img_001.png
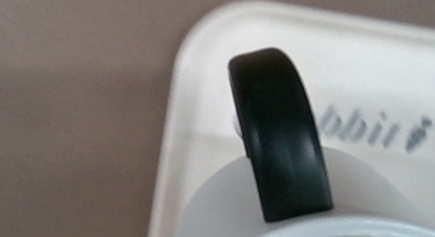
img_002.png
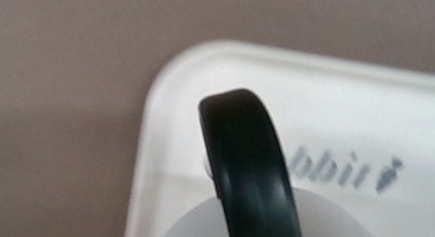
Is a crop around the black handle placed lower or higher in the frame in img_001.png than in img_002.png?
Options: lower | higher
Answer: higher
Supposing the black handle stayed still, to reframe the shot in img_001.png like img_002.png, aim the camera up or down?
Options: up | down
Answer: up
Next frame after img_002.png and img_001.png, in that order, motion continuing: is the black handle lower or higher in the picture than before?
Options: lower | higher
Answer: higher
